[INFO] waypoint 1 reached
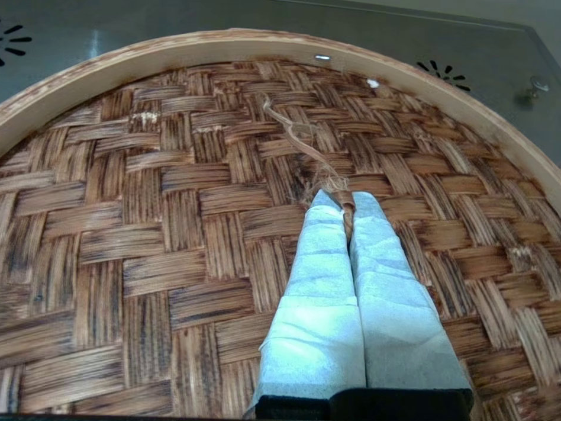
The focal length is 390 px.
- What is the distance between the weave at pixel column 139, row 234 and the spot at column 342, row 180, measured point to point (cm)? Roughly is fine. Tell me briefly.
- Roughly 8 cm.
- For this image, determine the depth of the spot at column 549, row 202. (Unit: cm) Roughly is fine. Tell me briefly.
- Around 15 cm.
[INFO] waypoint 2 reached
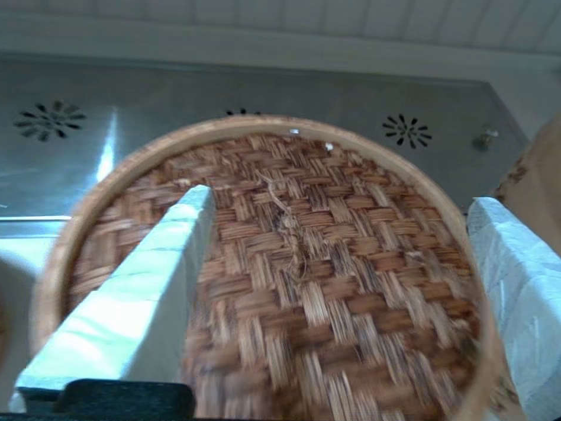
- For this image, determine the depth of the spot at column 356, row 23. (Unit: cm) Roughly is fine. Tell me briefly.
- About 61 cm.
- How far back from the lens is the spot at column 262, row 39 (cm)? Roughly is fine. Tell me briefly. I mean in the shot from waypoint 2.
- Its depth is about 61 cm.
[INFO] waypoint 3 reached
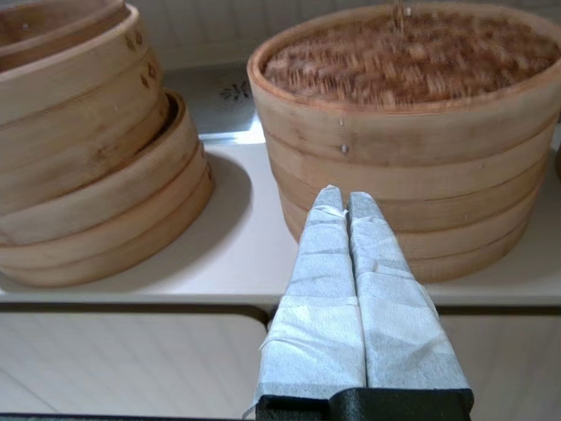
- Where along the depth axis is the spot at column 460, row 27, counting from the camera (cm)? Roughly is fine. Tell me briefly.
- Around 34 cm.
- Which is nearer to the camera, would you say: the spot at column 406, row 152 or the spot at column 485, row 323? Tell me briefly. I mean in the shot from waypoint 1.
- Closer: the spot at column 485, row 323
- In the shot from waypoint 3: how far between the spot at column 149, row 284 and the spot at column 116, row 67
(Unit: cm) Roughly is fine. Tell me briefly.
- About 20 cm, straight-line.
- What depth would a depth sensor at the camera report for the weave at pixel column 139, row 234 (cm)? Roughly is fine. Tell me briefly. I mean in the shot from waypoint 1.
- Roughly 13 cm.
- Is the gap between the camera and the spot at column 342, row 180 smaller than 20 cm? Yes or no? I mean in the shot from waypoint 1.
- yes
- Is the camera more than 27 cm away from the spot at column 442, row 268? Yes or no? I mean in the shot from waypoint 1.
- no
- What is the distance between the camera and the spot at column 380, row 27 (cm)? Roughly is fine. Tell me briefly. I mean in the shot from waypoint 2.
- Roughly 61 cm from the viewpoint.
